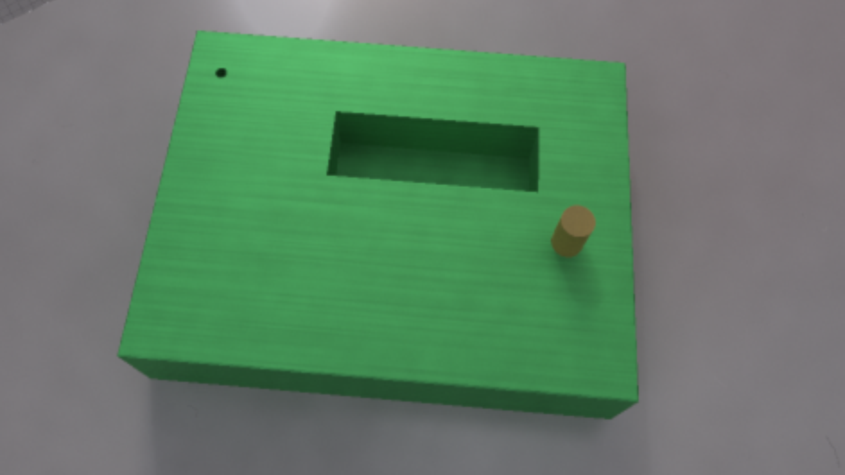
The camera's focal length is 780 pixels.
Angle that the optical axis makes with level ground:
69°
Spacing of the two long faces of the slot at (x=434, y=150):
2.4 centimetres
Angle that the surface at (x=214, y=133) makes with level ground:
0°
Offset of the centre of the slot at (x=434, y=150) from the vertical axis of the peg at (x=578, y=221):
5.2 centimetres
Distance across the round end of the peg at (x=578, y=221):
1.0 centimetres
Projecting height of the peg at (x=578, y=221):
1.7 centimetres
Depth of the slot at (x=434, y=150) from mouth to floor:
2.3 centimetres
